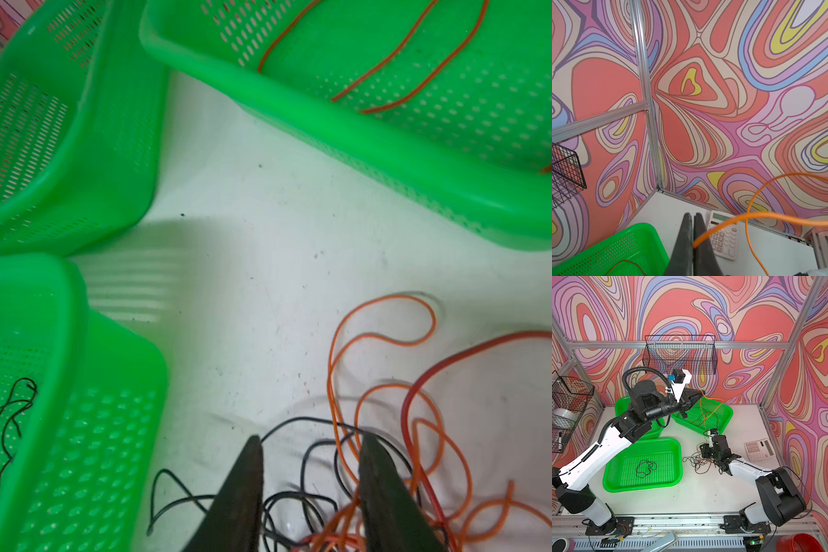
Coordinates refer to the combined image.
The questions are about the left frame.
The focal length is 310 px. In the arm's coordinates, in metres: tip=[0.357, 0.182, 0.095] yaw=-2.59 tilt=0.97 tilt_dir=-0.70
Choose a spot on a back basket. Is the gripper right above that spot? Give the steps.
Back basket: at (407, 157)
Going straight down, the gripper lands at: (369, 440)
Gap right in the image ≈ 0.044 m
Gap up in the image ≈ 0.082 m
Image right, in the arm's axes = (cos(yaw), sin(yaw)) = (cos(-2.59), sin(-2.59)) = (-0.852, -0.524)
Image up, in the arm's axes = (-sin(yaw), cos(yaw)) = (0.524, -0.852)
Move = gap right × image right + gap up × image up = 0.044 × (-0.852, -0.524) + 0.082 × (0.524, -0.852) = (0.005, -0.093) m
Target = tip + move = (0.357, 0.182) + (0.005, -0.093) = (0.362, 0.089) m
Distance to move = √(0.005² + (-0.093)²) = 0.093 m
Lined up (within 0.02 m)? 0.093 ≥ 0.02, so no
